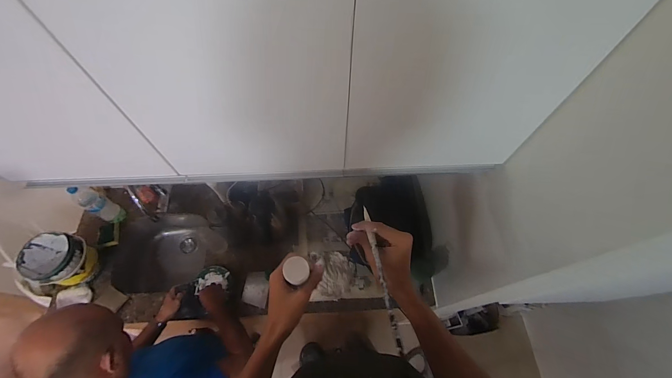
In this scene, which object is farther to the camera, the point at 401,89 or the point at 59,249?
the point at 59,249

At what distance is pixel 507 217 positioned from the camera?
70.5 centimetres

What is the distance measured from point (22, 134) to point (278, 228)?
784mm

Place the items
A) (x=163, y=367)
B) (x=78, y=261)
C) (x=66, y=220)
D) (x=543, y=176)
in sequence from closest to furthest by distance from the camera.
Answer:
1. (x=543, y=176)
2. (x=163, y=367)
3. (x=78, y=261)
4. (x=66, y=220)

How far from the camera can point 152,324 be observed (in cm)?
103.4

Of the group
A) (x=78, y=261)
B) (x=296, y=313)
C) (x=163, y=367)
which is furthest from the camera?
(x=78, y=261)

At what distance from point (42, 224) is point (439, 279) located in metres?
1.847

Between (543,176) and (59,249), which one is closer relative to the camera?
(543,176)

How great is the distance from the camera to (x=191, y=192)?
139.6 centimetres

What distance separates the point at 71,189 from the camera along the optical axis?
1087 millimetres

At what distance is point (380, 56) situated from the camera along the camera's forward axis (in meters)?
0.608

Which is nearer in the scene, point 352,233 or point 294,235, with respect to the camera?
point 352,233

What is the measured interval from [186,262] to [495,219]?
1407 mm

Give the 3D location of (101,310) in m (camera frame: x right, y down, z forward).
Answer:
(-0.545, 0.281, 0.688)

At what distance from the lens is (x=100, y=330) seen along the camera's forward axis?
650mm

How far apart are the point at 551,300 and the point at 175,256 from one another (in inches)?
63.13

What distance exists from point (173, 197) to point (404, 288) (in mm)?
1225

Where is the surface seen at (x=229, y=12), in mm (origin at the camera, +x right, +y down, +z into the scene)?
(-191, -315, 528)

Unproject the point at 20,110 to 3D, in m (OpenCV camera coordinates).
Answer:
(-0.694, -0.173, 0.652)

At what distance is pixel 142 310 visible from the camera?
45.88 inches

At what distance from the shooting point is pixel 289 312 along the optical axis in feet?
1.469

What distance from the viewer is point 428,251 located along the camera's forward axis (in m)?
1.304

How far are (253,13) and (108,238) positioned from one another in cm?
121.5
